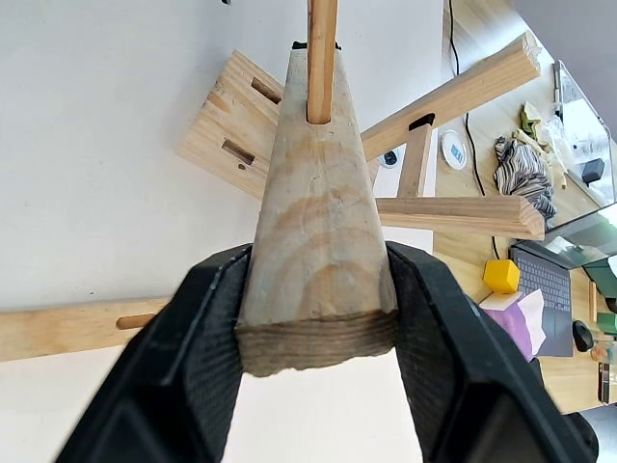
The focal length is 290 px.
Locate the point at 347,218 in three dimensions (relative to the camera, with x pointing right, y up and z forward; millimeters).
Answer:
(10, 7, 95)

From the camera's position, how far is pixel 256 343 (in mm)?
74

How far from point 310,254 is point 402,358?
37 mm

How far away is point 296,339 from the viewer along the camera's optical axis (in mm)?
74

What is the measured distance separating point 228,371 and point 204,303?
0.063 ft

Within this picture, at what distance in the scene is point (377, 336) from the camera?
7.6 centimetres

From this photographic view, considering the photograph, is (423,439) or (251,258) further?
(251,258)

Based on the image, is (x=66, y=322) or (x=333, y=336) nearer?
(x=333, y=336)

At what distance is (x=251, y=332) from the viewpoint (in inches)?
2.86

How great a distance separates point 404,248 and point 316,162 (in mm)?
49

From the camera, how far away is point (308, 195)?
10.3 cm

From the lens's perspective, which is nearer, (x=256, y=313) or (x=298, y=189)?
(x=256, y=313)

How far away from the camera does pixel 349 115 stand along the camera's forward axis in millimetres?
133

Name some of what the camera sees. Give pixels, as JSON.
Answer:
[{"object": "crossbar", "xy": [320, 58]}]

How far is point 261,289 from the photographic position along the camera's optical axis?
7.8 cm

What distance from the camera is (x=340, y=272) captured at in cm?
8.1

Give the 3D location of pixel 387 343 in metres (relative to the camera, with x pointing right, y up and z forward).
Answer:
(0.019, -0.028, 0.078)

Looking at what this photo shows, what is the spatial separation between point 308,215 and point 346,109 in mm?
67
